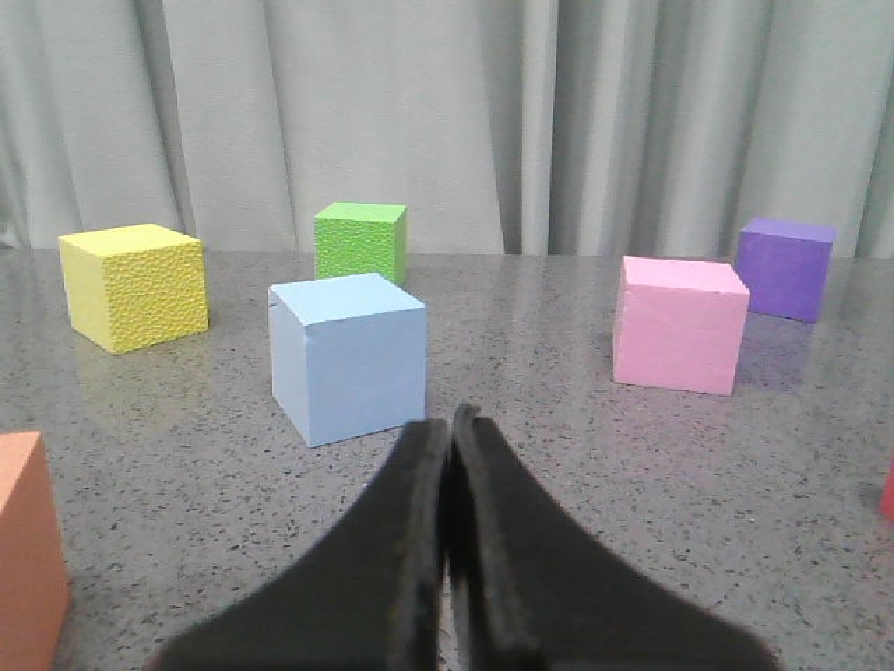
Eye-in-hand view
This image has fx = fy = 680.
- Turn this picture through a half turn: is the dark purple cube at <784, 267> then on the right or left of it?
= left
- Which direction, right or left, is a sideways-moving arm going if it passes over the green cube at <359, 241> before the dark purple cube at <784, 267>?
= right
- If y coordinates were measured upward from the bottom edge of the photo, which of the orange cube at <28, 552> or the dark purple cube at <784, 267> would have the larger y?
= the dark purple cube
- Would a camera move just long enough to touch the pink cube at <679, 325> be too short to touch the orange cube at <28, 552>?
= no
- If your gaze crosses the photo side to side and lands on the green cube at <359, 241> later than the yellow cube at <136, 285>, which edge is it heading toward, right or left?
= right
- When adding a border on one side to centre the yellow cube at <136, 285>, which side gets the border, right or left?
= left
